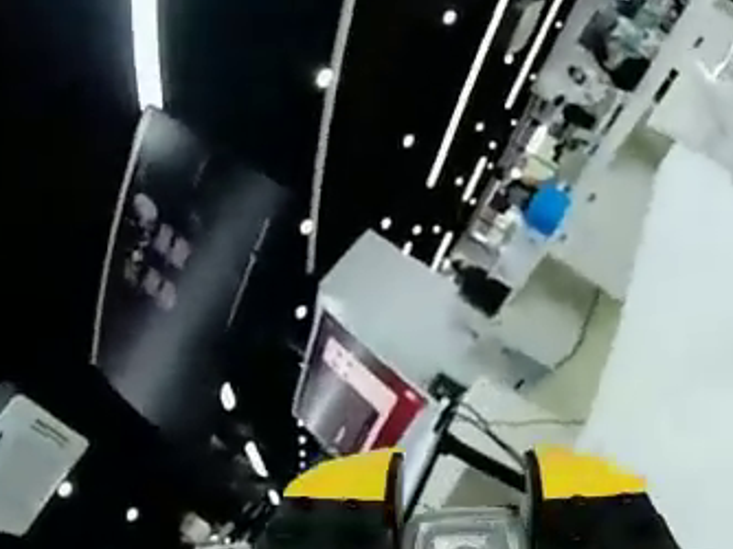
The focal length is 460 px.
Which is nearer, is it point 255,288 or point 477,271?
point 255,288

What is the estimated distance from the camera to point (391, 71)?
155.03 inches

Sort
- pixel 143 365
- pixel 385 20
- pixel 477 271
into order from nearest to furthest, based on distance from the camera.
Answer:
1. pixel 143 365
2. pixel 385 20
3. pixel 477 271

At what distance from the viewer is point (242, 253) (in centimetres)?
71.2

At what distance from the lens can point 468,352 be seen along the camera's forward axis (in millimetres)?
4561

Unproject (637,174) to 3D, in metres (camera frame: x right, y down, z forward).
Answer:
(1.675, -0.626, 2.502)

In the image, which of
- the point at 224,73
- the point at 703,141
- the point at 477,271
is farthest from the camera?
the point at 477,271

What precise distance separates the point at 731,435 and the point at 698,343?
0.156 metres

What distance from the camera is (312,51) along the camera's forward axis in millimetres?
2900

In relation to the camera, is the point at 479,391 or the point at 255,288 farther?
the point at 479,391

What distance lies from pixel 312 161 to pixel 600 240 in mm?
2373

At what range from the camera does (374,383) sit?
0.721 m

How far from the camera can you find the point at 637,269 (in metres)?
0.736

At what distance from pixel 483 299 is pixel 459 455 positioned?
3194 millimetres

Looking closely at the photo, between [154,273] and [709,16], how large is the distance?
2389 millimetres

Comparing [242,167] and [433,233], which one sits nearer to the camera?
[242,167]

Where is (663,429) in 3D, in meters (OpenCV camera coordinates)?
(0.276, 0.155, 0.361)

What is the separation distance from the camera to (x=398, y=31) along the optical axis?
11.771 ft

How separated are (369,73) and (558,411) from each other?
3.137 meters

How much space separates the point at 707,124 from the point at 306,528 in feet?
1.023

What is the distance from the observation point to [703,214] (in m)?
0.542

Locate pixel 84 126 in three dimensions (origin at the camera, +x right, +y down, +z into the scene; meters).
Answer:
(-1.397, -0.665, 1.863)

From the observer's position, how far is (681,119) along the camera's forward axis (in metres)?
0.243
